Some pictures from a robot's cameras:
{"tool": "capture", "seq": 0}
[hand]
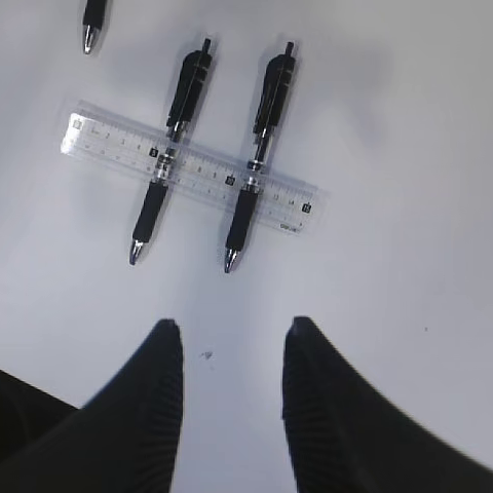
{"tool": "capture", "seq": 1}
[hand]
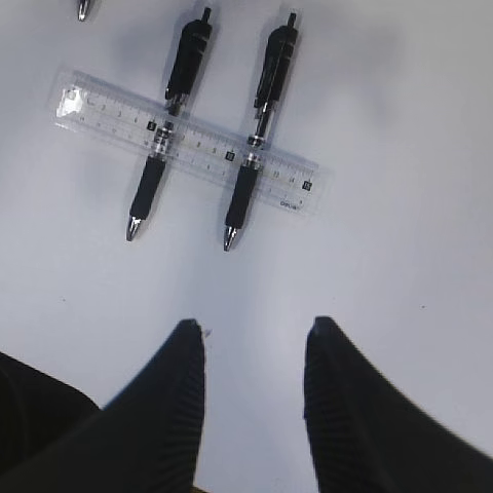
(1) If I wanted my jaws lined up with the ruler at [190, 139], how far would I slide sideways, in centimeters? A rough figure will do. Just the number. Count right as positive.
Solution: -3
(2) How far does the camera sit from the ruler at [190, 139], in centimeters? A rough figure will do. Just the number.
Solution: 31
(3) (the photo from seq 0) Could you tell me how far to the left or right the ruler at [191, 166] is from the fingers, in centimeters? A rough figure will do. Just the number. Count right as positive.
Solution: -2
